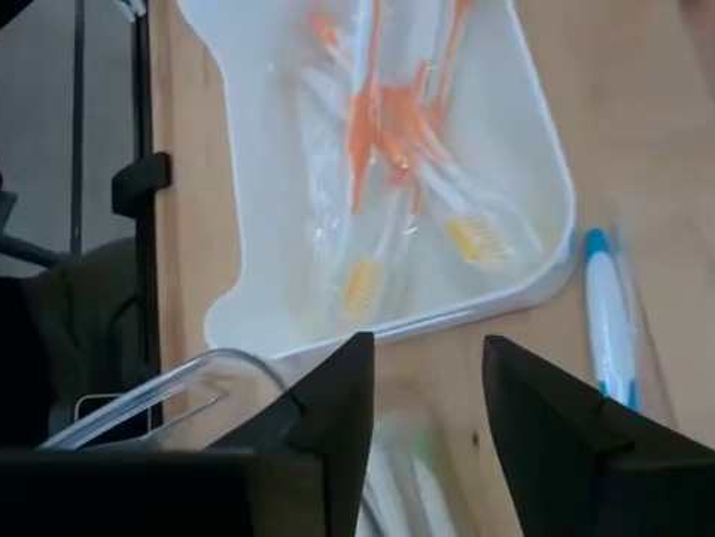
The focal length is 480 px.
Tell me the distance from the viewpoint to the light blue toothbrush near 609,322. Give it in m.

0.183 metres

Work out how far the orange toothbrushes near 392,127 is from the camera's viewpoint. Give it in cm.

25.3 centimetres

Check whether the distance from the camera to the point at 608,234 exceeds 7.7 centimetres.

Yes

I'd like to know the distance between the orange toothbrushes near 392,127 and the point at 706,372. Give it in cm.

17.7 centimetres

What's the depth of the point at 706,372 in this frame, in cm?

16.4 centimetres

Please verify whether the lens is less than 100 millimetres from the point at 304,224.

No

